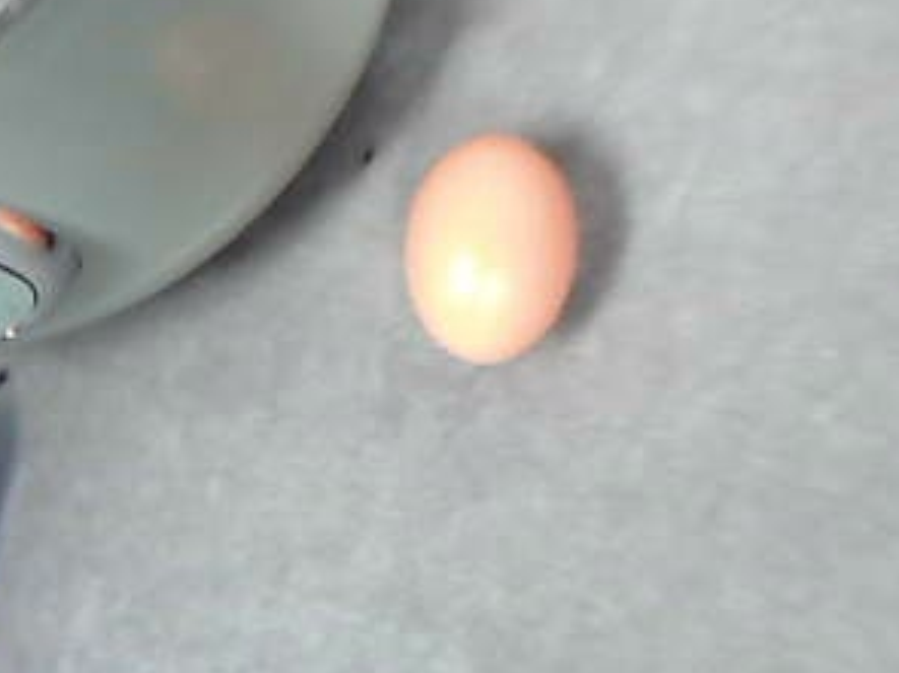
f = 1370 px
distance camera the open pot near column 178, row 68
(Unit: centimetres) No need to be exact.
31cm
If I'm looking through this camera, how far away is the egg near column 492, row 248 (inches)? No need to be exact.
13in
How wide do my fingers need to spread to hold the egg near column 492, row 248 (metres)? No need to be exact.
0.04m
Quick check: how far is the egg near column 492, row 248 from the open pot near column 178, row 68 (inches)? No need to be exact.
3in
